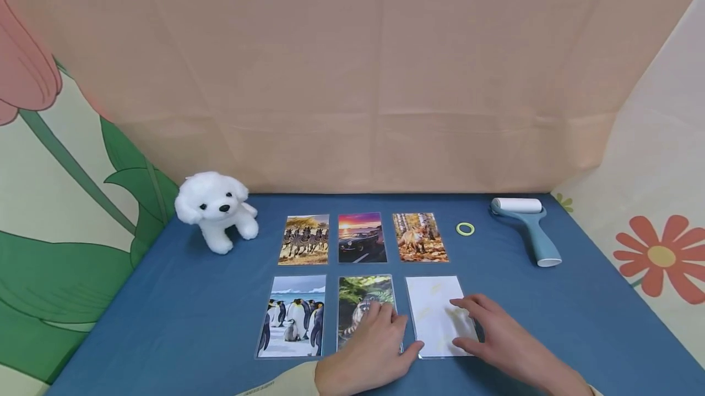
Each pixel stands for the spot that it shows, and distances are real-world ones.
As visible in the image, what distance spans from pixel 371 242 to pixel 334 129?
0.288 meters

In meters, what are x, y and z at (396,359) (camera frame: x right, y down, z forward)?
(0.054, 0.244, 0.355)

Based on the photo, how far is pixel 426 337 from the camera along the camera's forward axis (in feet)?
1.448

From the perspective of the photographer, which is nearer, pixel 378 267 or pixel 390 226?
pixel 378 267

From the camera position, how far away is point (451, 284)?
522mm

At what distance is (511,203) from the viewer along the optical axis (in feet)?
2.126

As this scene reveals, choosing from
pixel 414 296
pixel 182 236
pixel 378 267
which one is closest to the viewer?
pixel 414 296

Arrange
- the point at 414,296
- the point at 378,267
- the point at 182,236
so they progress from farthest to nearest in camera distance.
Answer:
the point at 182,236 > the point at 378,267 > the point at 414,296

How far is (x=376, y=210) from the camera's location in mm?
682

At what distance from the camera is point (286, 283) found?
20.44 inches

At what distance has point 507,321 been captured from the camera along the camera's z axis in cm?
37.8

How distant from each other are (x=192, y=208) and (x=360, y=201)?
38.2 centimetres

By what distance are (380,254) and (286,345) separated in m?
0.259

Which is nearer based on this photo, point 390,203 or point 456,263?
point 456,263

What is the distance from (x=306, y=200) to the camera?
697 millimetres

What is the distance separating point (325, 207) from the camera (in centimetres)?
68.5

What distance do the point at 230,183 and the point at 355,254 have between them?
30.5cm

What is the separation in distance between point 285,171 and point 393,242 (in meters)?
0.315

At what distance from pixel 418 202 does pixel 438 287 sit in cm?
26.7

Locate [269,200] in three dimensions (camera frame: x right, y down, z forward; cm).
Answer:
(-23.3, 0.7, 69.0)

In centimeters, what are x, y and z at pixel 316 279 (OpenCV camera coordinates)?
(-8.1, 18.3, 52.4)

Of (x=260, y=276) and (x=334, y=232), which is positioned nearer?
(x=260, y=276)

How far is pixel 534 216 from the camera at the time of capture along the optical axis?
2.019 feet
